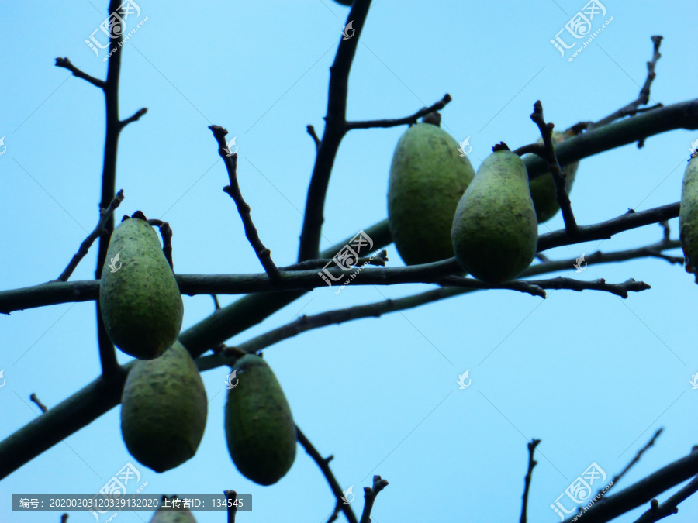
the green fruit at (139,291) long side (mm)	122
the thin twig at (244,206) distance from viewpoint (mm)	915
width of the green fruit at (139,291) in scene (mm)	68
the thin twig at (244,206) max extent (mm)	153
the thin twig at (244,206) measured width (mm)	9
